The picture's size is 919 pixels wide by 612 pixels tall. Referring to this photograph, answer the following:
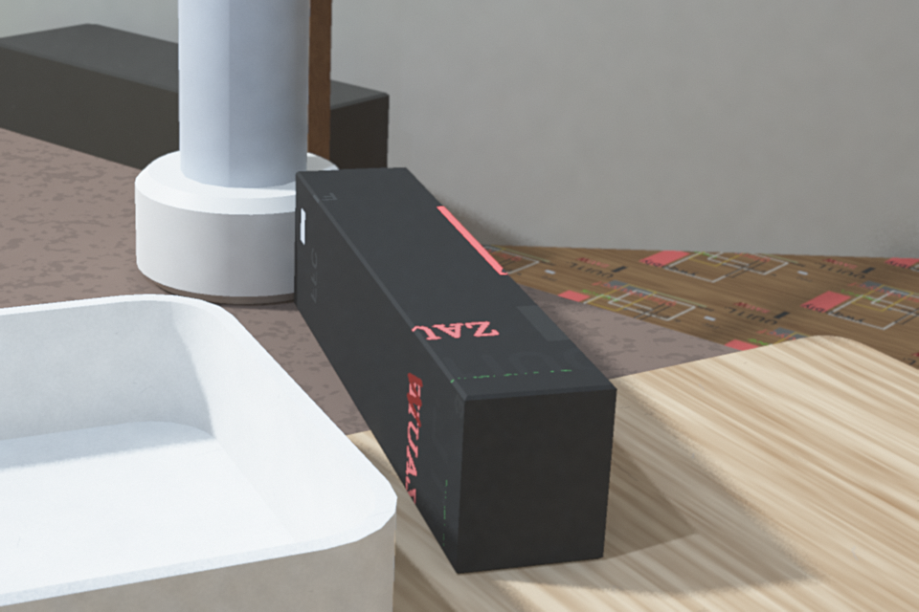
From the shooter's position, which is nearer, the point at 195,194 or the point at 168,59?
the point at 195,194

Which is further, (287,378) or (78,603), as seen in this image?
(287,378)

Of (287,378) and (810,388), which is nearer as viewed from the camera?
(287,378)

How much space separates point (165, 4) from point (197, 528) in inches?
103.30

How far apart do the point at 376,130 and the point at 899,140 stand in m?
1.00

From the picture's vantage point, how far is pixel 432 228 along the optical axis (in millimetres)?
501

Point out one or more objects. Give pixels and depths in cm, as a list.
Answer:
- box [455, 372]: 40.2 cm

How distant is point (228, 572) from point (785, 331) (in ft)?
8.22

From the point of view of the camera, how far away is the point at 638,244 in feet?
10.23

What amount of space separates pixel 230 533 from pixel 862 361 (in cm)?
22.0

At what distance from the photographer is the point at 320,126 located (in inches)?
79.82

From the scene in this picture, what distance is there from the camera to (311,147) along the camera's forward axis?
202.5 centimetres

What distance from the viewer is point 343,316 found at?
1.633 feet

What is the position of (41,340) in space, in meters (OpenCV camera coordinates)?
(-0.105, 0.009, 0.449)

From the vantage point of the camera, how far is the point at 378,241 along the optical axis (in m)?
0.49

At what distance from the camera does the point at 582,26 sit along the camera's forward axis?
2981 millimetres

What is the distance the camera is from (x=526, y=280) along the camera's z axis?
2.94 m

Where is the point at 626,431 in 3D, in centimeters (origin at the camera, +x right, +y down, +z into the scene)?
(4.5, 3.4, 48.4)
